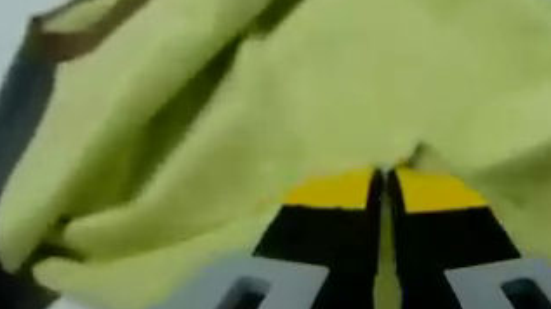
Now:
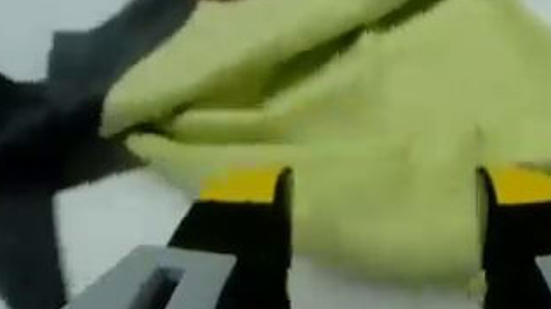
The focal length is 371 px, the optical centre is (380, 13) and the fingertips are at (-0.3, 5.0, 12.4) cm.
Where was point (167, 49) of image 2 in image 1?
[36, 144]
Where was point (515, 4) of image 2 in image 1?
out of view
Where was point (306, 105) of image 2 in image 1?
[184, 173]
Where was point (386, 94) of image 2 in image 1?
[283, 124]
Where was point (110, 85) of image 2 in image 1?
out of view
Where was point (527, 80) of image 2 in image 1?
[469, 43]
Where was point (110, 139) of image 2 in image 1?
[19, 275]
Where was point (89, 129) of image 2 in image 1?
[0, 267]
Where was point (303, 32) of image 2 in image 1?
[157, 76]
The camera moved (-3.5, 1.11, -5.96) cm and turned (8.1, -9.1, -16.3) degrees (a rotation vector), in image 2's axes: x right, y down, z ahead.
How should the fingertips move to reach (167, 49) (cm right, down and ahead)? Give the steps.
Match in image 1: (36, 144)
Lens distortion: too large to triangulate
Estimated depth ≈ 18.9 cm
Right of the camera ≈ -12.4 cm
Down from the camera ≈ 2.1 cm
From the fingertips = (right, down, depth) − fingertips = (-12.4, 2.1, 18.9) − (-0.3, 5.0, 12.4) = (-12.1, -2.9, 6.5) cm
If I closed now, would that point be between the fingertips? no
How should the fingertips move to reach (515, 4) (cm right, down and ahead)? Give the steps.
Match in image 1: out of view, so can't triangulate
Estimated depth ≈ 26.9 cm
Right of the camera ≈ 10.3 cm
Down from the camera ≈ -0.7 cm
From the fingertips = (right, down, depth) − fingertips = (10.3, -0.7, 26.9) − (-0.3, 5.0, 12.4) = (10.6, -5.7, 14.5) cm
If I closed now, would that point be between the fingertips? no
